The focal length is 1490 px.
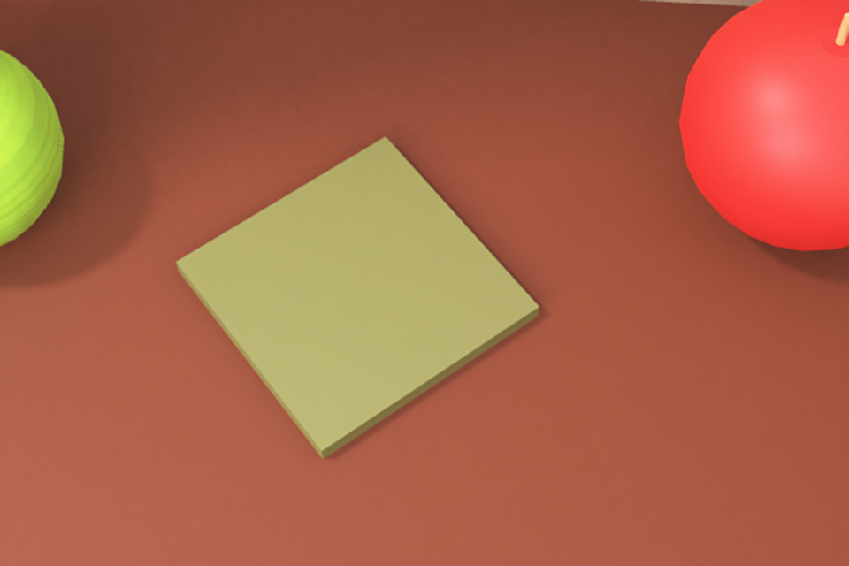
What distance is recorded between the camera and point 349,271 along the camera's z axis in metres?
0.447

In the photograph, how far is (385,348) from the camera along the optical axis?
0.433 meters

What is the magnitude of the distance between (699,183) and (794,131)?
4.1 cm

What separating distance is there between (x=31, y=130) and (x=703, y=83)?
192 millimetres

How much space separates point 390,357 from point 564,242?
0.068 m

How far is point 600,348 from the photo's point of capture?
439mm

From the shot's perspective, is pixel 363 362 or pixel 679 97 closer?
pixel 363 362

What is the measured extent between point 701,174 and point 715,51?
0.115 ft

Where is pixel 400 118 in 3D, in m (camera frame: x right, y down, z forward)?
(-0.008, -0.053, 0.483)

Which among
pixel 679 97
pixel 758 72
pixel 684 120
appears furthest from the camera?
pixel 679 97

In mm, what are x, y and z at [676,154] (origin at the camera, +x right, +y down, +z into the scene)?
(80, -41, 474)

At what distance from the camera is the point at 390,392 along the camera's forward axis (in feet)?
1.397

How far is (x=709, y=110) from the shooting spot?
419mm

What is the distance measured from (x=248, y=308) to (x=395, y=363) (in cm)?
4.7

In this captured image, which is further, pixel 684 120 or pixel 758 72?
pixel 684 120

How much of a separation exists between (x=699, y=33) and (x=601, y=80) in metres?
0.039

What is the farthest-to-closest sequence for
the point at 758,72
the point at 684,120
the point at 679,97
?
the point at 679,97 → the point at 684,120 → the point at 758,72

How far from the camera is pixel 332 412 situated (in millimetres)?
423

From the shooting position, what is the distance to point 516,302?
0.441 m

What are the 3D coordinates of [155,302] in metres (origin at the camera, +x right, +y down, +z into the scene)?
(-0.081, 0.006, 0.449)

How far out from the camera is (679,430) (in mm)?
425

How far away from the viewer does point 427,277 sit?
1.461 ft
